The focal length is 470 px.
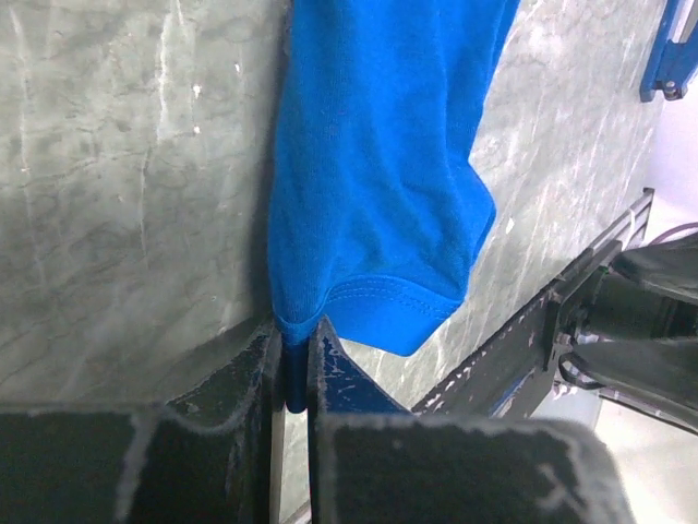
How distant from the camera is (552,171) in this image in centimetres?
32.5

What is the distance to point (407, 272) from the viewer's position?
0.528 ft

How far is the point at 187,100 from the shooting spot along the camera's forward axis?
11.0cm

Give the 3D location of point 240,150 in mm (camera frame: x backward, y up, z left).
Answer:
(-125, 30, 29)

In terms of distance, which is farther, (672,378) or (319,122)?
(672,378)

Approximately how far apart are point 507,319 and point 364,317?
195mm

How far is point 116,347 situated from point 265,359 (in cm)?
4.0

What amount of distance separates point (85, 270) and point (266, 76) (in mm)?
68

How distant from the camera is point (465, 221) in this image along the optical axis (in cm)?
16.2

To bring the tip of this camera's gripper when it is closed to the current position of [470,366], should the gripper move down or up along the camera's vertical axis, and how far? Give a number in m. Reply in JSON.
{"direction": "down", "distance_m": 0.046}

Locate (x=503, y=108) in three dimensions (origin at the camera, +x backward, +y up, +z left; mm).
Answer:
(-242, 77, -78)

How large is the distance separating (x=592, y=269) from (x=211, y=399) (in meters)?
0.449

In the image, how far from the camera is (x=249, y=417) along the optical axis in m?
0.070

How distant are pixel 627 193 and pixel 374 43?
51.8 cm

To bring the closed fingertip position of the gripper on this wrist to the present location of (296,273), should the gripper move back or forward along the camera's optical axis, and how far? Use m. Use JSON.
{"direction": "back", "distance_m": 0.025}

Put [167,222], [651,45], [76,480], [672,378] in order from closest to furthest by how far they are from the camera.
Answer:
1. [76,480]
2. [167,222]
3. [672,378]
4. [651,45]

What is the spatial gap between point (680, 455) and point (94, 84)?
1.141m

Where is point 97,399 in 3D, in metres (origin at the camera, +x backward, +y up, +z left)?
(-0.110, -0.033, 0.061)

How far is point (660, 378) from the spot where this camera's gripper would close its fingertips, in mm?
132

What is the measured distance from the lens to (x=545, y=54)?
267 millimetres

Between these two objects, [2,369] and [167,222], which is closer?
[2,369]

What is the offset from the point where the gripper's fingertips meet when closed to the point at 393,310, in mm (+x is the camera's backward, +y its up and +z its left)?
(-17, 2, -31)

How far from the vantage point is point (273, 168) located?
0.135m

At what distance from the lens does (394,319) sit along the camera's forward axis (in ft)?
0.550

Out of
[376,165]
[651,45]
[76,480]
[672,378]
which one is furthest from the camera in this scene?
[651,45]

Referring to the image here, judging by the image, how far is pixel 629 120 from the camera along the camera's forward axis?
46.0cm
